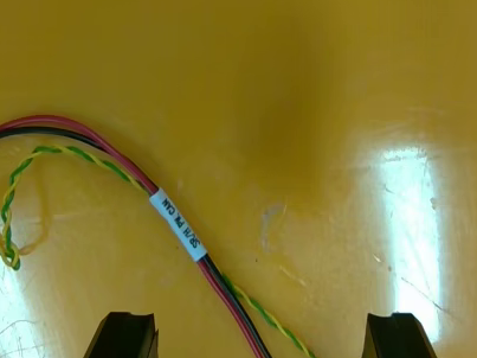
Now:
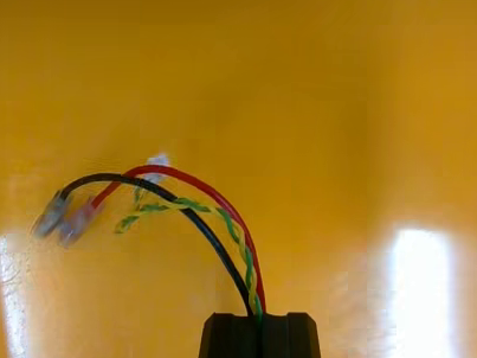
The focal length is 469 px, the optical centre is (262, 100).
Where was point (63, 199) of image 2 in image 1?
out of view
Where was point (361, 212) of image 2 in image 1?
out of view
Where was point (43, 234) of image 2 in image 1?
out of view
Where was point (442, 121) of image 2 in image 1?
out of view
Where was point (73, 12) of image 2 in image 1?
out of view
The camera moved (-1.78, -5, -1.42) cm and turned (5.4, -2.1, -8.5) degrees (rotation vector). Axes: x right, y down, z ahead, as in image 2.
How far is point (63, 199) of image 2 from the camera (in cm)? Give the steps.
Same point in image 1: out of view, so can't triangulate
Depth ~ 14.3 cm
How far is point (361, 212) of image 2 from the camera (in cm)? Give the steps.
Same point in image 1: out of view, so can't triangulate
Depth ~ 13.9 cm
